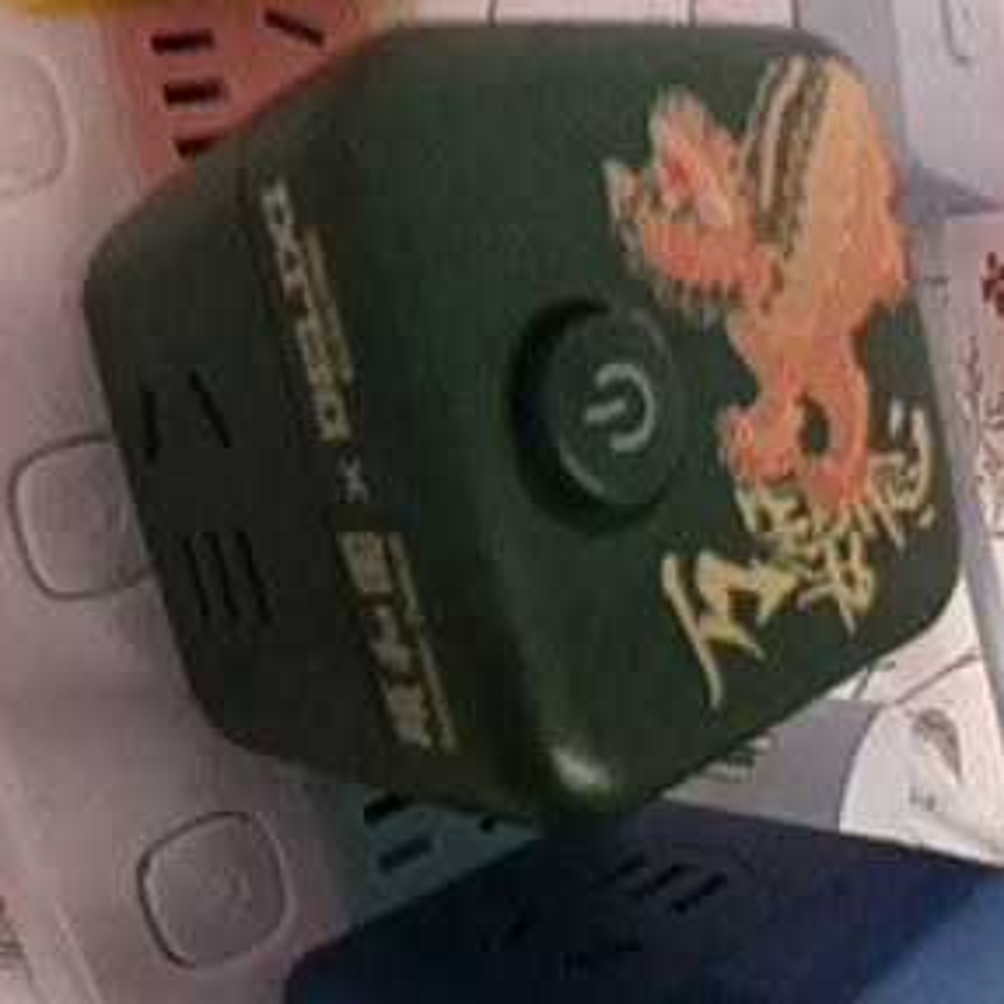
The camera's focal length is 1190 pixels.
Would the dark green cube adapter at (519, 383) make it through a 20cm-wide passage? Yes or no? Yes.
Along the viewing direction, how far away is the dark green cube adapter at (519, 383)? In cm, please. 7.2cm.
